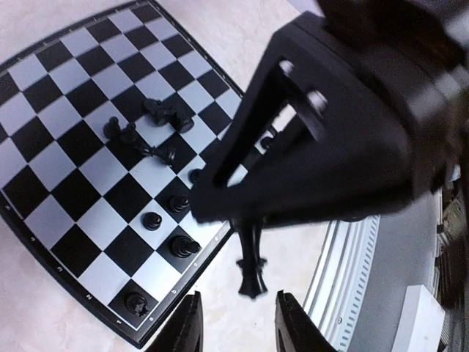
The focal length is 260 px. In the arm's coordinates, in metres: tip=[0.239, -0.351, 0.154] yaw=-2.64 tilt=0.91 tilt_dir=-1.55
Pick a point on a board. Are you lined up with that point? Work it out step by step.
Board: pixel (78, 190)
Where the gripper would land if it went straight down: (158, 280)
Gap right in the image: about -0.073 m
Gap up in the image: about 0.069 m
Image right, in the arm's axes = (cos(yaw), sin(yaw)) = (cos(-2.64), sin(-2.64)) = (-0.877, -0.481)
Image up, in the arm's axes = (-sin(yaw), cos(yaw)) = (0.481, -0.877)
Move = gap right * image right + gap up * image up = -0.073 * (-0.877, -0.481) + 0.069 * (0.481, -0.877) = (0.097, -0.025) m
Target = tip + move = (0.239, -0.351) + (0.097, -0.025) = (0.336, -0.376) m
Length of the move = sqrt(0.097^2 + (-0.025)^2) = 0.100 m
Lined up (within 0.02 m)? 0.100 >= 0.02, so no
